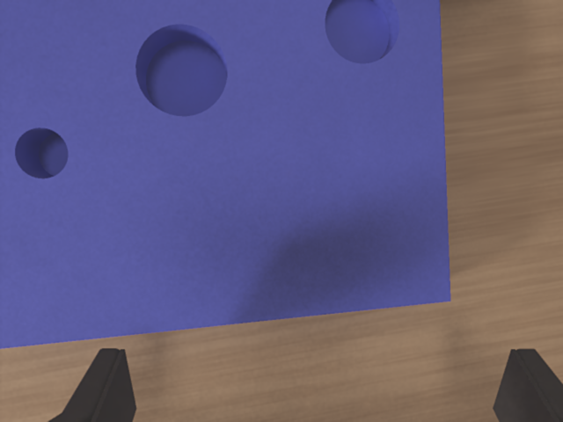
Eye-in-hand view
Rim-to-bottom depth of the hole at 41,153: 17 mm
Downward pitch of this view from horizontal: 82°
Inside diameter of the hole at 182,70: 26 mm
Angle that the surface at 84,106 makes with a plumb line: 90°
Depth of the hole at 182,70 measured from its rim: 17 mm
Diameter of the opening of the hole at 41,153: 14 mm
